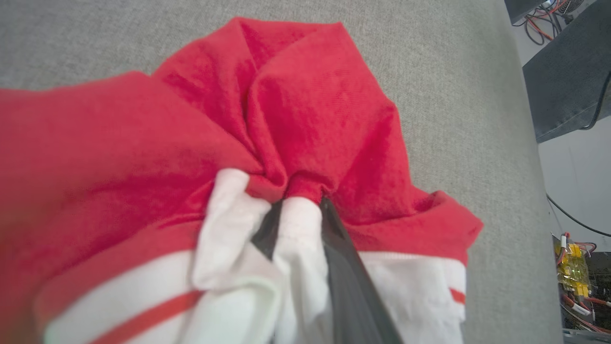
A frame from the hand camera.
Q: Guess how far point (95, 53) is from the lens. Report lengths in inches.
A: About 3.8 inches.
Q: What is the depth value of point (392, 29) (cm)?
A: About 14.9 centimeters.
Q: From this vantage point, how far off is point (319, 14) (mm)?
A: About 134 millimeters.
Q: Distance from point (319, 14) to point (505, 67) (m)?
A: About 0.146 meters.
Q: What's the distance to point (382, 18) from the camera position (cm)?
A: About 14.9 centimeters.
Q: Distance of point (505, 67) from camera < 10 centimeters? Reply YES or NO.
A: NO.
